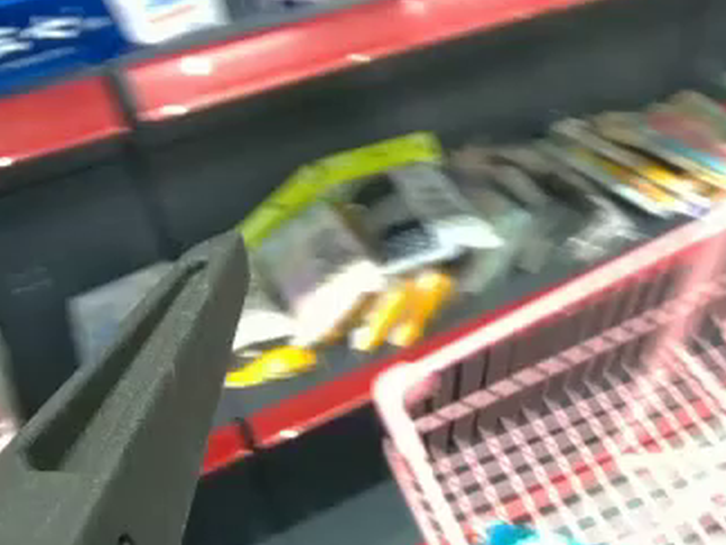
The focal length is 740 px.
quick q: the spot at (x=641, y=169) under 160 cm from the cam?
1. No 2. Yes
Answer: 2
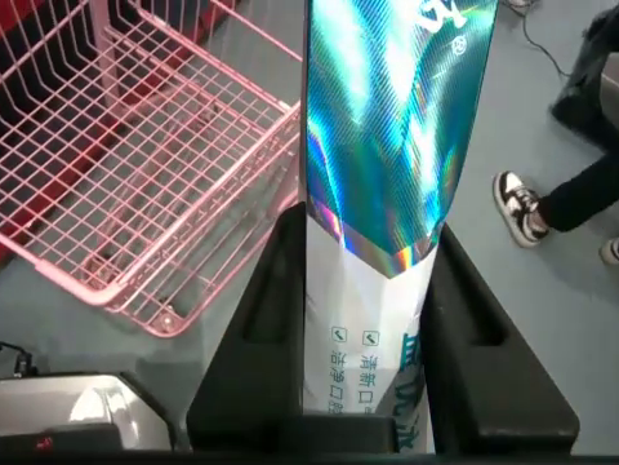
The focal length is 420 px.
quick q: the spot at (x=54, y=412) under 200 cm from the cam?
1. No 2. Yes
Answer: 2
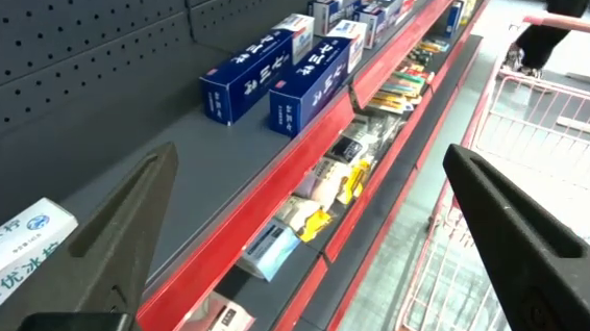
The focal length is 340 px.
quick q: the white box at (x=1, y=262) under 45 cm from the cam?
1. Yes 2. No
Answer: 1
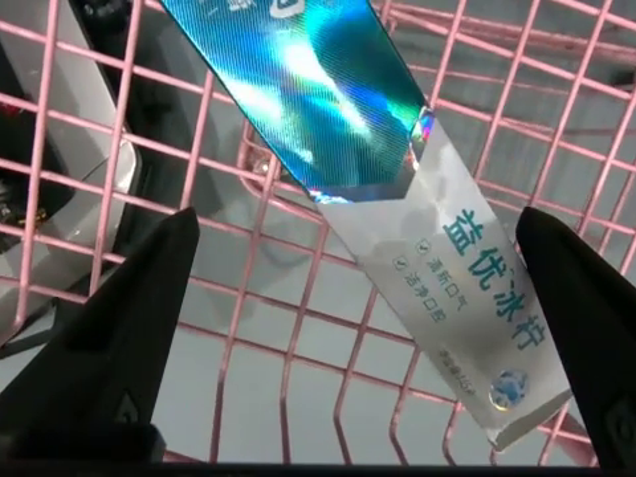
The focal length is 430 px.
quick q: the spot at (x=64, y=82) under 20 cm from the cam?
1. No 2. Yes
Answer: 1
